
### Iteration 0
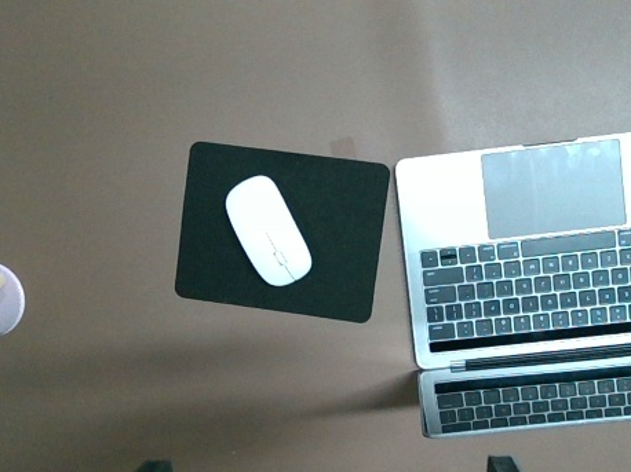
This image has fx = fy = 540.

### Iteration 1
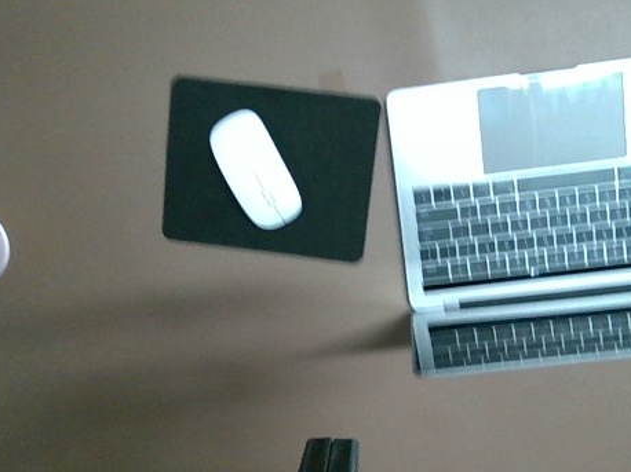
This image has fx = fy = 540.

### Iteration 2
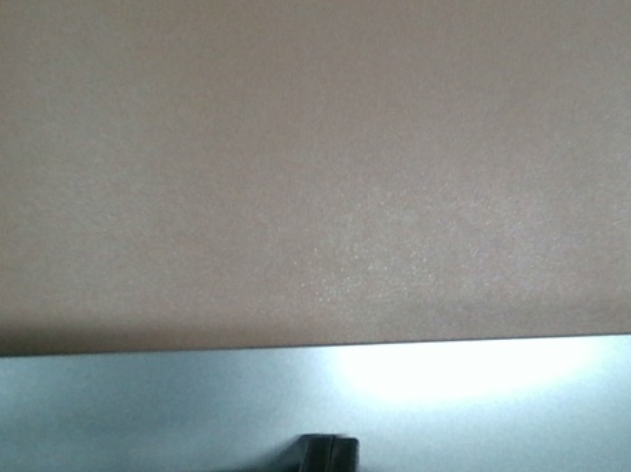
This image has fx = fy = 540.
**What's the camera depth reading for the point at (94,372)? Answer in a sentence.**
It's about 163 millimeters away.

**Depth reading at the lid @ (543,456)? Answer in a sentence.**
It's 175 millimeters away.

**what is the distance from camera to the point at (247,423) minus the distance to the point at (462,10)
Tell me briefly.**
Approximately -32 millimeters.

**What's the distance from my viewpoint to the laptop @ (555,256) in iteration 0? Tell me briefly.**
Looks like 503 millimeters.

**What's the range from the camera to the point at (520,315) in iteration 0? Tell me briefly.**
Roughly 509 millimeters.

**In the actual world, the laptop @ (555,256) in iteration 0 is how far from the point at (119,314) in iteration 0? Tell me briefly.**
About 452 millimeters apart.

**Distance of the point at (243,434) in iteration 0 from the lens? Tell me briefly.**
Maybe 557 millimeters.

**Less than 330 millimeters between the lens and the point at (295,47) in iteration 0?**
no

